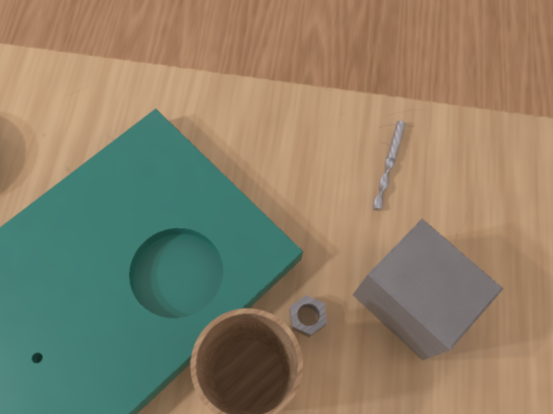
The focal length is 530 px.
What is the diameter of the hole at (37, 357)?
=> 0.2 inches
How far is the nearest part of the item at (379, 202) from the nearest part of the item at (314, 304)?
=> 2.7 inches
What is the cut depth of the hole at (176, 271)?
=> 0.4 inches
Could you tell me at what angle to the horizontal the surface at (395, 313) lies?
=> 90°
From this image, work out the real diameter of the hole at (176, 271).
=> 2.0 inches
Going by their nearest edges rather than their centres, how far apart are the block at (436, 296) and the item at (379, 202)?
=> 1.0 inches
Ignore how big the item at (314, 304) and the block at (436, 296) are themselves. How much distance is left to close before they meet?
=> 0.7 inches
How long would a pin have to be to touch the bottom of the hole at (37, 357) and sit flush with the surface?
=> 0.3 inches
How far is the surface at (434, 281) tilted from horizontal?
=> 0°
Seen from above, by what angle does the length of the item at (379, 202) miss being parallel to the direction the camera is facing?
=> 13°
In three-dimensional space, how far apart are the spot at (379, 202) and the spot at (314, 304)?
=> 3.1 inches
